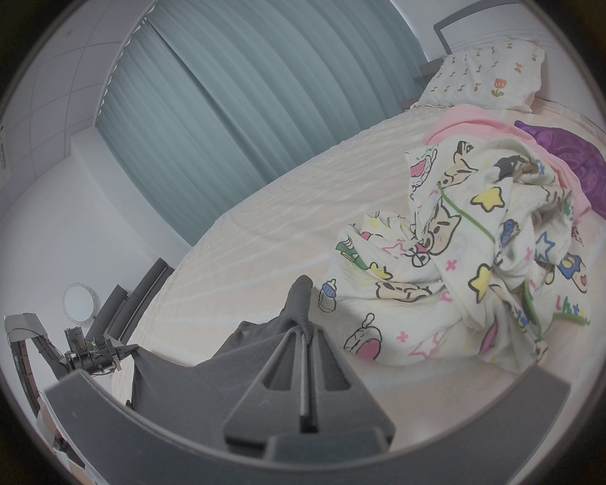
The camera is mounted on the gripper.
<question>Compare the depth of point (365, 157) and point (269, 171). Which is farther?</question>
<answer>Point (269, 171).</answer>
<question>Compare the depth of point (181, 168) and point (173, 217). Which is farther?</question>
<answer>Point (173, 217).</answer>
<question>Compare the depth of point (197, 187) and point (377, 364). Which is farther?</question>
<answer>Point (197, 187).</answer>
